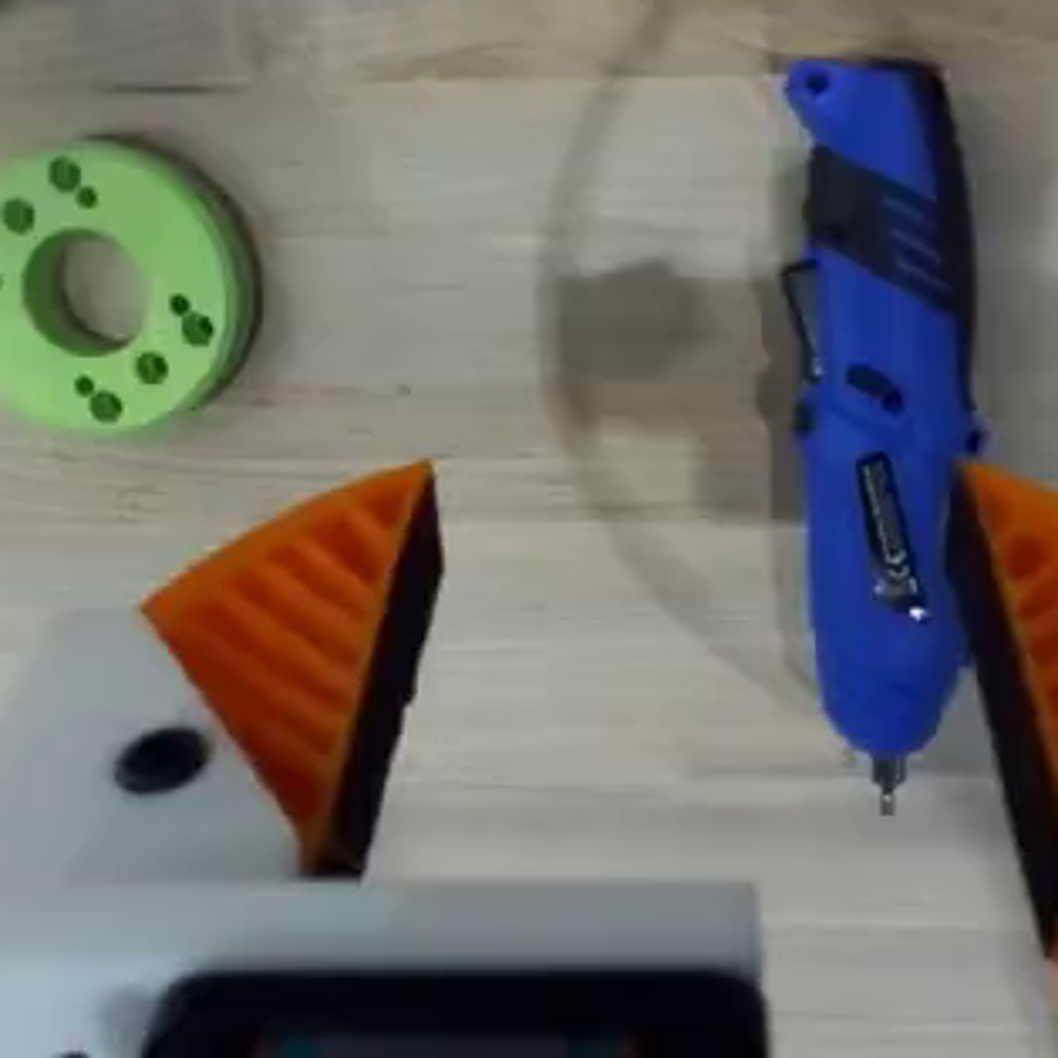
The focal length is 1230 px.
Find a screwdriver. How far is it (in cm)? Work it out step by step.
Pixel: (874, 352)
Edges: (867, 62), (902, 772)
Apparent span = sqrt((902 - 867)^2 + (772 - 62)^2) = 711 px
Real span ≈ 20.7 cm
Depth = focal length * real span / apparent span = 1230 * 20.7 / 711 = 35.8 cm
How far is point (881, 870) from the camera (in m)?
0.418
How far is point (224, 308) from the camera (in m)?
0.365
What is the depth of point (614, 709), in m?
0.409
